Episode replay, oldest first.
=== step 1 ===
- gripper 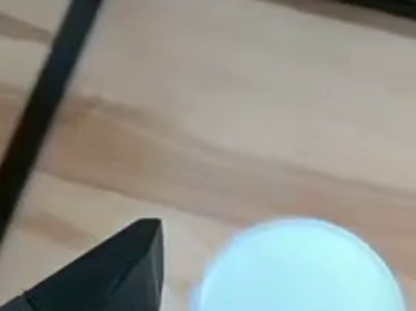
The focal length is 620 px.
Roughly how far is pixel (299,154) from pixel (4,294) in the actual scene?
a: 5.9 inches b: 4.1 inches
b: 4.1 inches
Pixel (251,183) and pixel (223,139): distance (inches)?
0.7 inches
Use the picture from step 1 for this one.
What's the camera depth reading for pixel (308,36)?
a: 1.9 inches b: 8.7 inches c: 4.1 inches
b: 8.7 inches
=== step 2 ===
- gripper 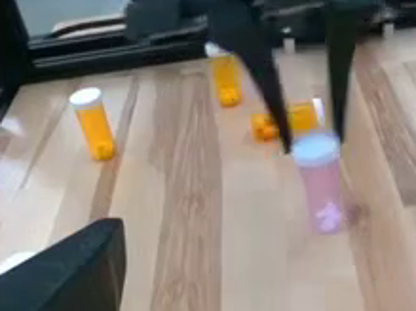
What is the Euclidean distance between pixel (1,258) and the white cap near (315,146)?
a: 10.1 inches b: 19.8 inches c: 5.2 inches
a: 10.1 inches
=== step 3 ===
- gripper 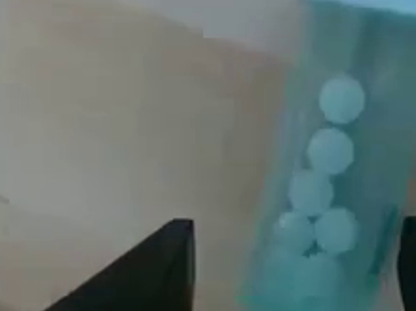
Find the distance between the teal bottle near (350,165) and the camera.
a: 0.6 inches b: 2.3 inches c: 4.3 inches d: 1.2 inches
c: 4.3 inches
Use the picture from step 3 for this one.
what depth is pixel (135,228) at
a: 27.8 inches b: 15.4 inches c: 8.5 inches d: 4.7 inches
d: 4.7 inches
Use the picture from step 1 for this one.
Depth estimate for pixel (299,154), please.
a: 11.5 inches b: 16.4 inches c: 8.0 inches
c: 8.0 inches
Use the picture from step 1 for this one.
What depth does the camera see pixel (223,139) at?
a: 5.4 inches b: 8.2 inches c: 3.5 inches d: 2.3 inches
b: 8.2 inches
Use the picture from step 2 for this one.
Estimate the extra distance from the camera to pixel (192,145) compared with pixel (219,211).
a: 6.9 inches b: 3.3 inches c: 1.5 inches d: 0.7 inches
b: 3.3 inches
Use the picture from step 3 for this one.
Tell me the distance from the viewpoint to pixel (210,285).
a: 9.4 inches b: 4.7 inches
b: 4.7 inches
